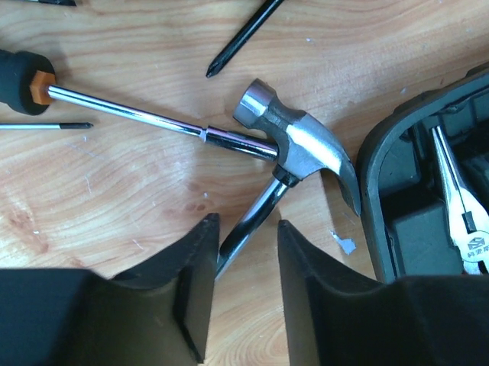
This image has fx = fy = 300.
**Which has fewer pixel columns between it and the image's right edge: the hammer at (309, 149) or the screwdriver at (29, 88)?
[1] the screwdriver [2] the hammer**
[2] the hammer

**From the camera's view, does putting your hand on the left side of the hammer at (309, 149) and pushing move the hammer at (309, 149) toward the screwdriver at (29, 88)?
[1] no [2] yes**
[1] no

